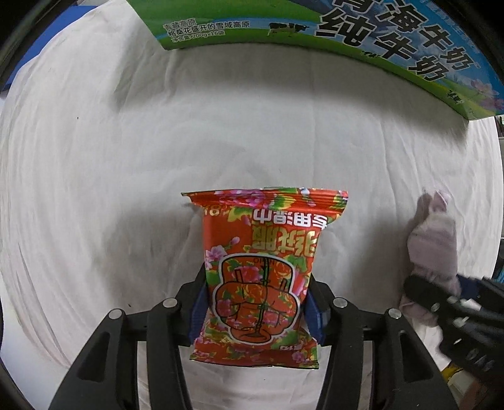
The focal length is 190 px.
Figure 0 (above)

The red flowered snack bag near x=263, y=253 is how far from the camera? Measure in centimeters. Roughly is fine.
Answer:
9
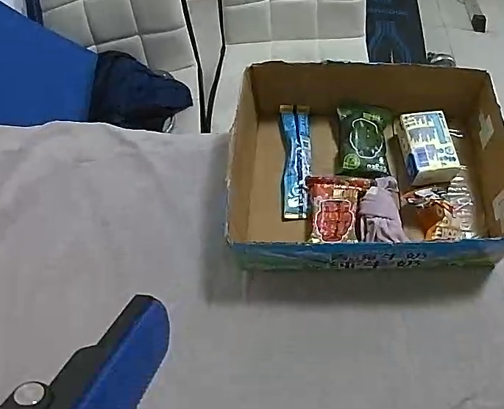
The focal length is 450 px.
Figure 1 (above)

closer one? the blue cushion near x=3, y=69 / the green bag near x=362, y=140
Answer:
green bag
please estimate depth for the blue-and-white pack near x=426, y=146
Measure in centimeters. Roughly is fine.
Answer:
54
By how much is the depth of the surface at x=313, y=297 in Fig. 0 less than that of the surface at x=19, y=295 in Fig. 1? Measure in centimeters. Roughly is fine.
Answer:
48
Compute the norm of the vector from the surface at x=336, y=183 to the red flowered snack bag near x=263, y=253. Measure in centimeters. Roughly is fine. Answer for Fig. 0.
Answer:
6
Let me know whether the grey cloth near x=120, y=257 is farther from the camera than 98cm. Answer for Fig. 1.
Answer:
nope
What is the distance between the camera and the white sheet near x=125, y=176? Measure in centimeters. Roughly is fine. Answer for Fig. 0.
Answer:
10
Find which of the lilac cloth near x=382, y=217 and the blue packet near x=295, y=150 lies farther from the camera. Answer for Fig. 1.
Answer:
blue packet
